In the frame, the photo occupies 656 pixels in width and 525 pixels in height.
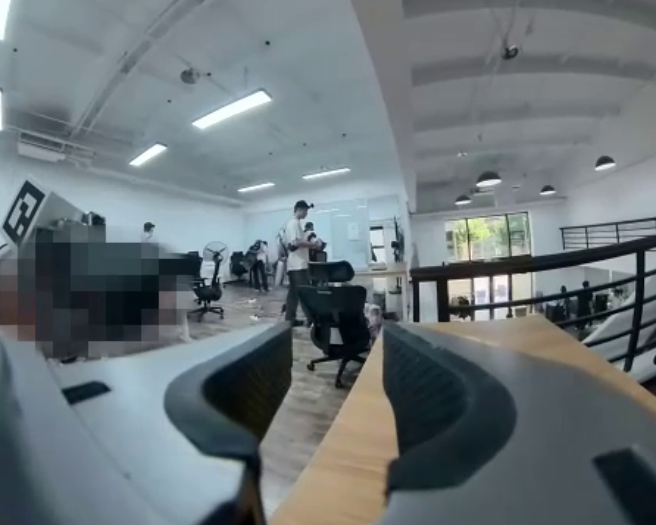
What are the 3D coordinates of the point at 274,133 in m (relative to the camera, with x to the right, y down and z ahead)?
(-1.181, -2.721, 4.157)

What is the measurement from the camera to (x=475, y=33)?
1.532 metres

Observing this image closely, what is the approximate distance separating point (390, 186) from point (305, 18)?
4.640m

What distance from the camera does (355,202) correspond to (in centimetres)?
592.2

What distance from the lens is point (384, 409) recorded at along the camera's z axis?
528 millimetres

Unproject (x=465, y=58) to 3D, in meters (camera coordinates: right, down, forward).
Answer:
(1.990, -2.818, 2.003)

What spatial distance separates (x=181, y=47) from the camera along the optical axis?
1657 millimetres

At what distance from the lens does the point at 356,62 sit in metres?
2.277

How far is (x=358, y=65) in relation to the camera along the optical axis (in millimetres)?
2341

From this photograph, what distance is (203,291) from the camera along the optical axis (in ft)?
11.737

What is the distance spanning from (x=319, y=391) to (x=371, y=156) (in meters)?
5.558

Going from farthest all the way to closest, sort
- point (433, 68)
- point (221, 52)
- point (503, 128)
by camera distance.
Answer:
point (503, 128), point (433, 68), point (221, 52)

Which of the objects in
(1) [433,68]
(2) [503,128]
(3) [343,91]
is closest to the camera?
(1) [433,68]

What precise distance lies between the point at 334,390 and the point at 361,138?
491.3 centimetres

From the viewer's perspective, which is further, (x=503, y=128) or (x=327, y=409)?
(x=503, y=128)

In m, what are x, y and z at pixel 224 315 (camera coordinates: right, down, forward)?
(-1.831, 0.982, 3.826)

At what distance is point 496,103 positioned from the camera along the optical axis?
9.526ft

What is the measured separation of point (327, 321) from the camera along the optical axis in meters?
1.756

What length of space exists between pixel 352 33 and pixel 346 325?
316.2 cm

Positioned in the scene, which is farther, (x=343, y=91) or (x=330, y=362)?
(x=343, y=91)

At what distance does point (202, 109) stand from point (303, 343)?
412.4cm

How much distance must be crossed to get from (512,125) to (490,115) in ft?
2.825
